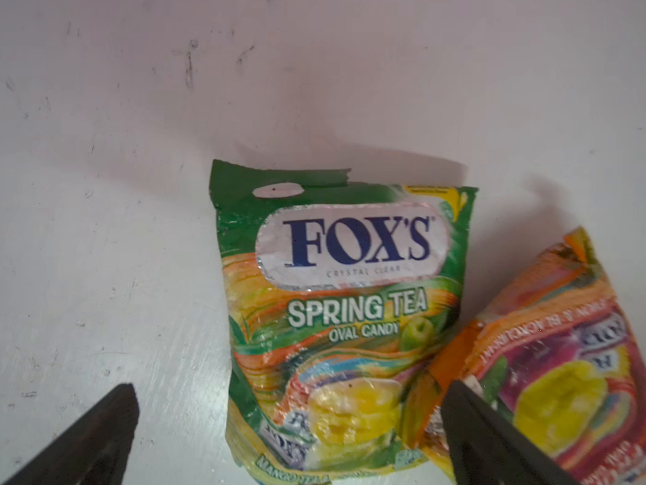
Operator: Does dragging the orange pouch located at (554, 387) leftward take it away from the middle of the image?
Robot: no
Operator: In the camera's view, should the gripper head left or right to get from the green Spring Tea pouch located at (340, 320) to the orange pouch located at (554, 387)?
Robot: right
